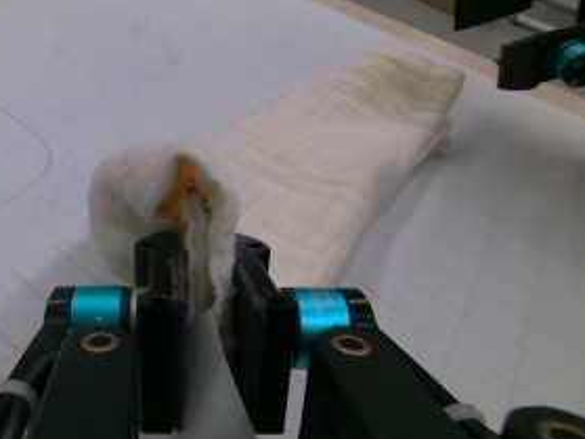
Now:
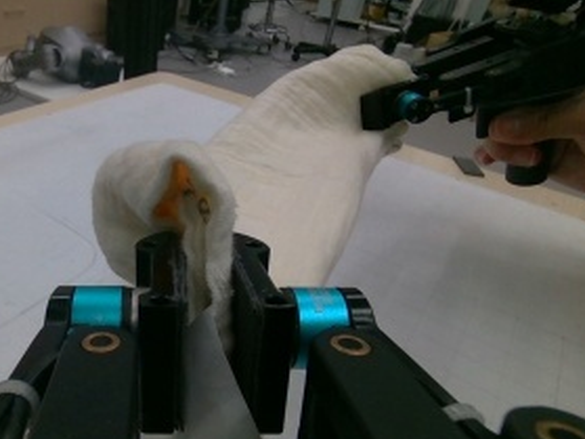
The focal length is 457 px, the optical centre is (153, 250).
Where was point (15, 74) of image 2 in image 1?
out of view
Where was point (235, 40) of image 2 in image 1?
out of view
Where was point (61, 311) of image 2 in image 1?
on the gripper
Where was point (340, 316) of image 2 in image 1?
on the gripper
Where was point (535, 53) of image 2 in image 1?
out of view
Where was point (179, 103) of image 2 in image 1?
out of view
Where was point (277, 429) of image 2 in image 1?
on the gripper
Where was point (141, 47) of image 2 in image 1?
out of view
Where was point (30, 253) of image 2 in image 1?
out of view
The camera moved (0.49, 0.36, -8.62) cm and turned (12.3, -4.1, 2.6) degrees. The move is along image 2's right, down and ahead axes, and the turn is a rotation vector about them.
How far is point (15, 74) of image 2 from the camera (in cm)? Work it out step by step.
Match in image 1: out of view, so can't triangulate
Depth ≈ 261.9 cm
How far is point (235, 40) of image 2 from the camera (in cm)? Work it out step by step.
Match in image 1: out of view, so can't triangulate
Depth ≈ 356.3 cm
